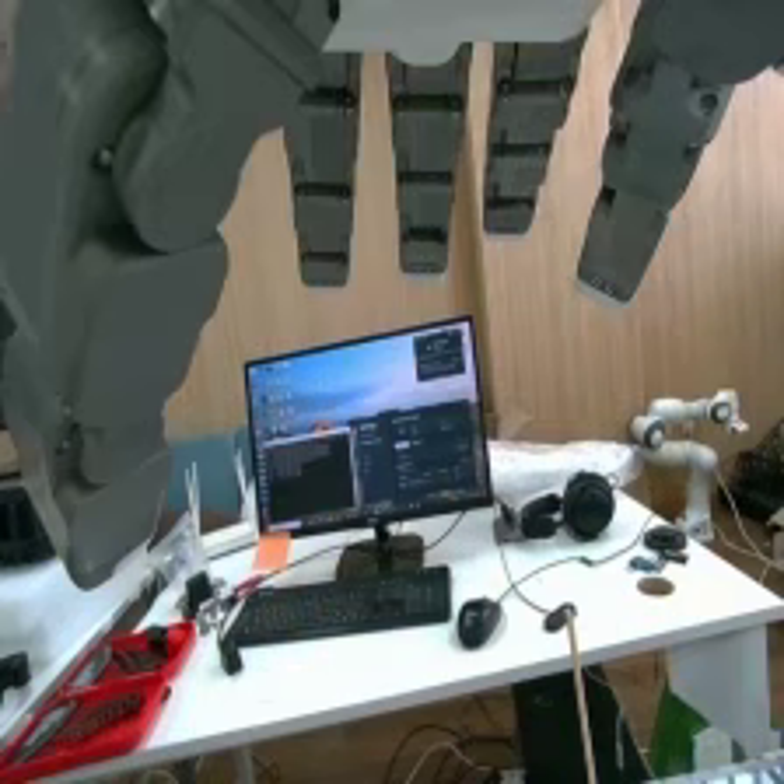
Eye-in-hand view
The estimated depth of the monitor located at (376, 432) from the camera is 1081 millimeters.
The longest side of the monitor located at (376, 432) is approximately 516 millimeters.
